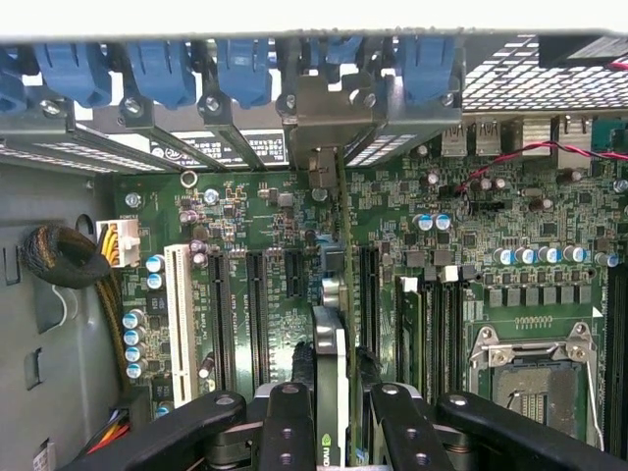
the gpu near (331, 339) distance from lens: 0.135 m
depth at point (603, 276): 0.220 m
closer one (point (589, 271), point (586, 50)): point (586, 50)
depth of point (92, 80): 0.087 m
